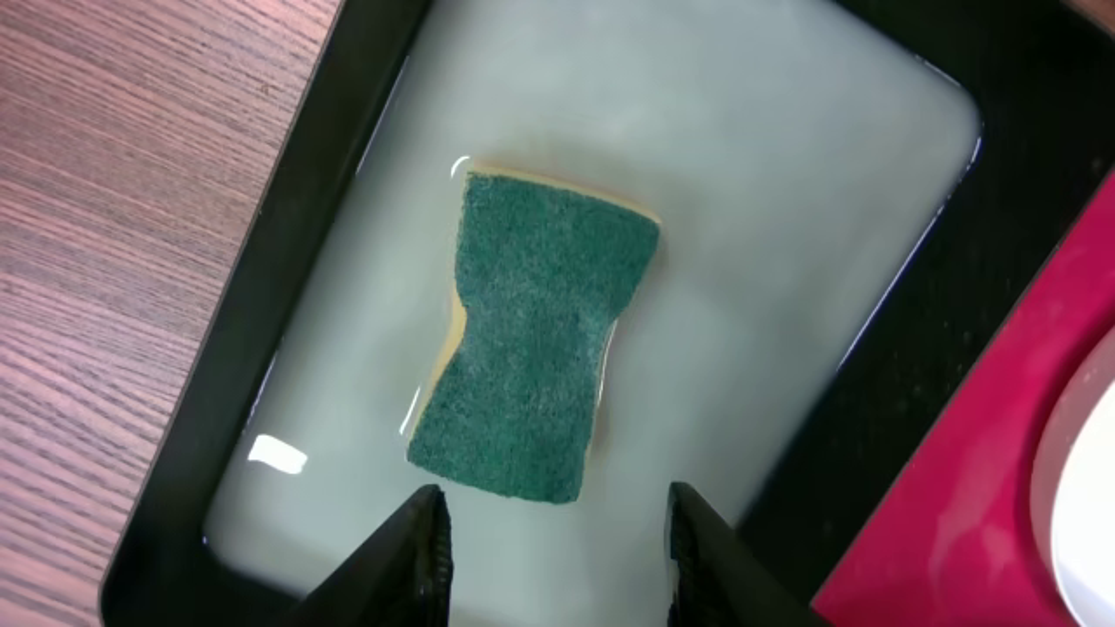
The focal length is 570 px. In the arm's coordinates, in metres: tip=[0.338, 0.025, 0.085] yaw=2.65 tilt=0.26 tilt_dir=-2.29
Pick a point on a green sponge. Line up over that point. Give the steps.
Green sponge: at (530, 340)
Spot straight below the gripper: (540, 385)
Offset right in the image ≈ -0.003 m
Offset up in the image ≈ 0.013 m
Image right, in the arm's axes = (cos(yaw), sin(yaw)) = (cos(2.65), sin(2.65)) = (-0.882, 0.472)
Image up, in the arm's axes = (-sin(yaw), cos(yaw)) = (-0.472, -0.882)
Move = offset right × image right + offset up × image up = -0.003 × (-0.882, 0.472) + 0.013 × (-0.472, -0.882) = (-0.003, -0.013) m
Goal = tip + move = (0.338, 0.025) + (-0.003, -0.013) = (0.335, 0.012) m
Length of the move = √((-0.003)² + (-0.013)²) = 0.013 m
Lined up before moving (within 0.02 m)? 0.013 < 0.02, so yes
